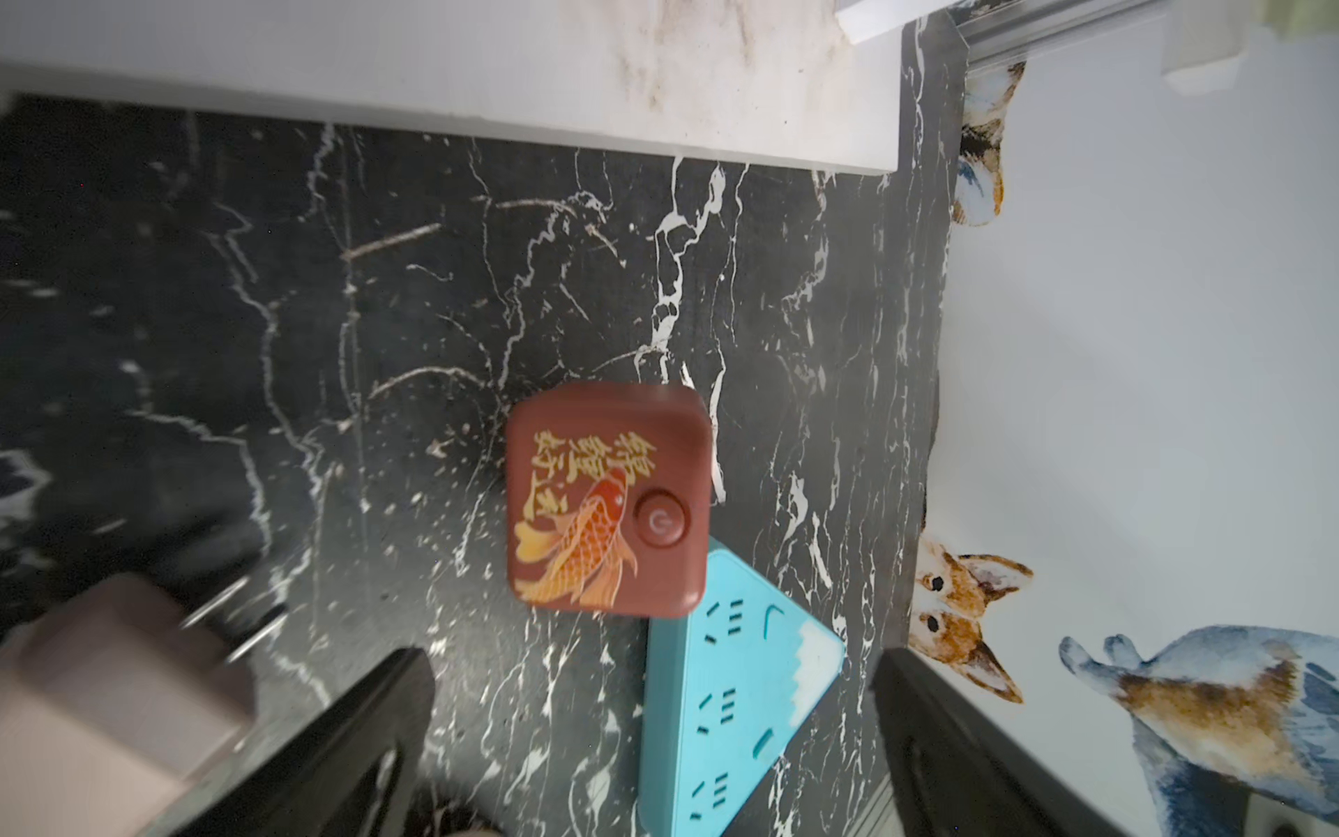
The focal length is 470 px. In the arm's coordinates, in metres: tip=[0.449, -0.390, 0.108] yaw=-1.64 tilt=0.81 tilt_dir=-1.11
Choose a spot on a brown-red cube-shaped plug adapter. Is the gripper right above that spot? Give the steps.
Brown-red cube-shaped plug adapter: pixel (607, 446)
Spot straight below the gripper: (562, 607)
Error right in the image ≈ 0.007 m
Error up in the image ≈ 0.040 m
Image right, in the arm's axes = (cos(yaw), sin(yaw)) = (cos(-1.64), sin(-1.64)) = (-0.069, -0.998)
Image up, in the arm's axes = (-sin(yaw), cos(yaw)) = (0.998, -0.069)
Move = error right × image right + error up × image up = 0.007 × (-0.069, -0.998) + 0.040 × (0.998, -0.069) = (0.039, -0.010) m
Target = tip + move = (0.449, -0.390) + (0.039, -0.010) = (0.488, -0.400) m
Distance to move = √(0.039² + (-0.010)²) = 0.040 m
Lined up (within 0.02 m)? 0.040 ≥ 0.02, so no
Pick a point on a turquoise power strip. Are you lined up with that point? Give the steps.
Turquoise power strip: pixel (741, 664)
Spot straight below the gripper: (562, 607)
Error right in the image ≈ 0.102 m
Error up in the image ≈ -0.067 m
Image right, in the arm's axes = (cos(yaw), sin(yaw)) = (cos(-1.64), sin(-1.64)) = (-0.069, -0.998)
Image up, in the arm's axes = (-sin(yaw), cos(yaw)) = (0.998, -0.069)
Move = error right × image right + error up × image up = 0.102 × (-0.069, -0.998) + (-0.067) × (0.998, -0.069) = (-0.074, -0.097) m
Target = tip + move = (0.449, -0.390) + (-0.074, -0.097) = (0.375, -0.487) m
Distance to move = √((-0.074)² + (-0.097)²) = 0.122 m
Lined up (within 0.02 m)? 0.122 ≥ 0.02, so no
